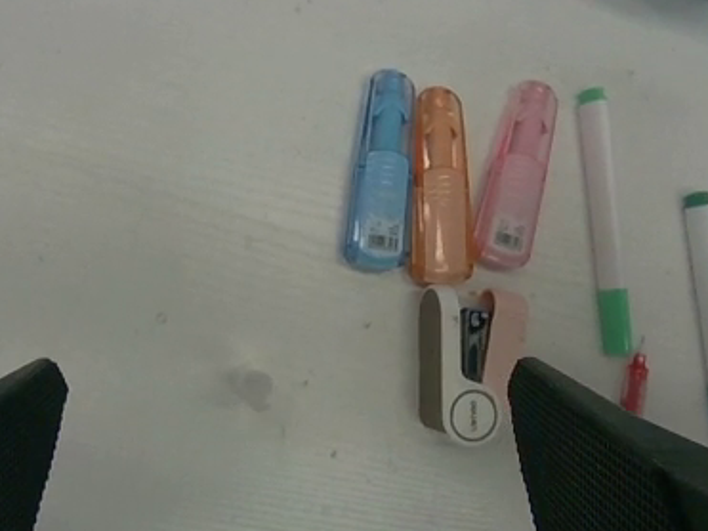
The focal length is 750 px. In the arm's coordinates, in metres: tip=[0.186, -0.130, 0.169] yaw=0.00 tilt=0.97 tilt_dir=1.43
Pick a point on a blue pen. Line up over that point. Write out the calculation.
Blue pen: pixel (374, 241)
Going straight down, the gripper lands at: (213, 398)
Offset right in the image ≈ 0.063 m
Offset up in the image ≈ 0.064 m
Image right, in the arm's axes = (cos(yaw), sin(yaw)) = (cos(0.00), sin(0.00)) = (1.000, 0.000)
Image up, in the arm's axes = (-sin(yaw), cos(yaw)) = (0.000, 1.000)
Move = offset right * image right + offset up * image up = 0.063 * (1.000, 0.000) + 0.064 * (0.000, 1.000) = (0.063, 0.064) m
Goal = tip + move = (0.186, -0.130) + (0.063, 0.064) = (0.249, -0.066) m
Length of the move = sqrt(0.063^2 + 0.064^2) = 0.090 m
Already lined up (within 0.02 m)? 0.090 >= 0.02, so no
